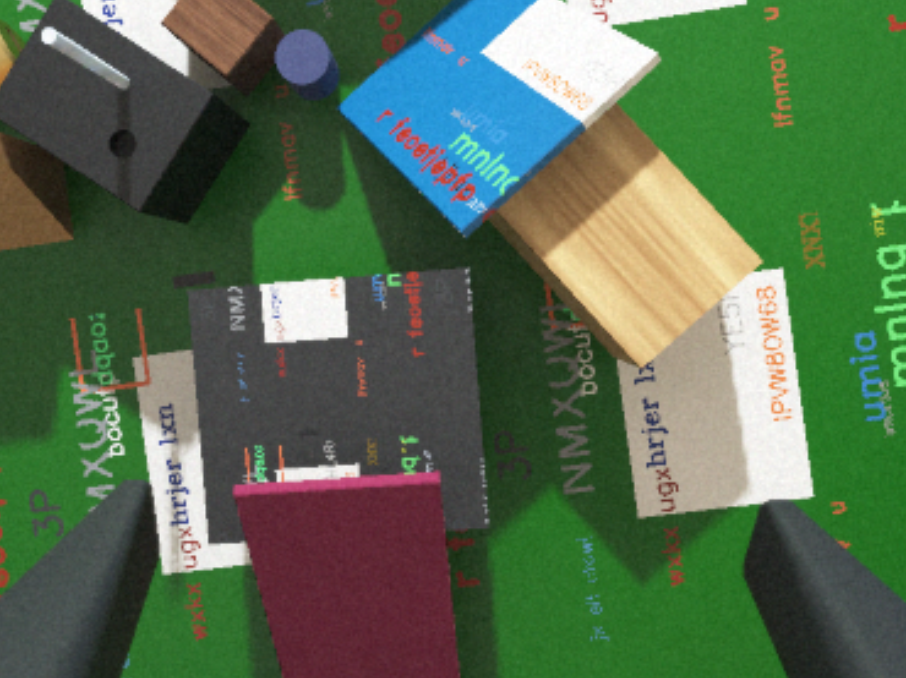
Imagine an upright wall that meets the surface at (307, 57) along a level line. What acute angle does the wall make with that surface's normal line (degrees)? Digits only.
0
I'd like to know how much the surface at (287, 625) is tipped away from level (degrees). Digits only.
34
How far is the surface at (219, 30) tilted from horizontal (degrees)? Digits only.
0
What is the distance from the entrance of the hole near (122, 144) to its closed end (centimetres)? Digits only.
0.7
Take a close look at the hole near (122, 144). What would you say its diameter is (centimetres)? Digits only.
0.9
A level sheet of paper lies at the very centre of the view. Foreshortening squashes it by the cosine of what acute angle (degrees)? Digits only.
3
